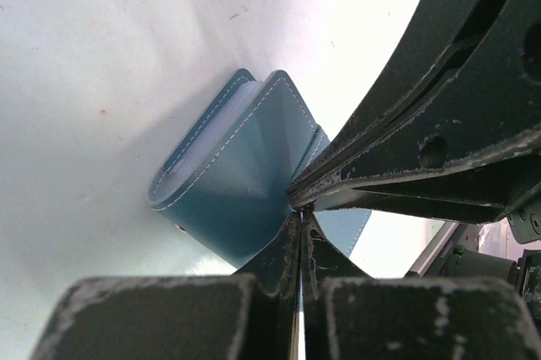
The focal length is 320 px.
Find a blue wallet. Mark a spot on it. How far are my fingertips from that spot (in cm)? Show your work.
Where the fingertips would meet: at (301, 219), depth ≈ 14.9 cm
Blue wallet: at (255, 139), depth ≈ 12.8 cm
Ahead = object depth - fingertip depth = 12.8 - 14.9 = -2.1 cm
Right of the fingertips ≈ -1.8 cm
Down from the fingertips ≈ -3.4 cm
Total distance = √(ahead² + right² + down²) = √((-2.1)² + (-1.8)² + (-3.4)²) = 4.4 cm
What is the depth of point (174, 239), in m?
0.13
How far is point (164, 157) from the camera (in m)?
0.13
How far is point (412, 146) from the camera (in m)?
0.08
